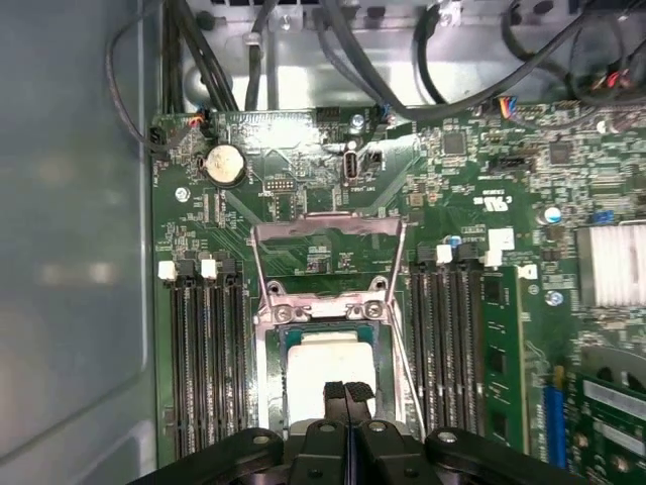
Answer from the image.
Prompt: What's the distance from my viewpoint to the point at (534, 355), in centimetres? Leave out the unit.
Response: 21.0

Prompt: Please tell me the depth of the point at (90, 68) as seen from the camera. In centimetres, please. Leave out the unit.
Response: 15.9

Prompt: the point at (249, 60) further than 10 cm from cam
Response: Yep

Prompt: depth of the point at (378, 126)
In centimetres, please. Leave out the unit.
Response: 21.5

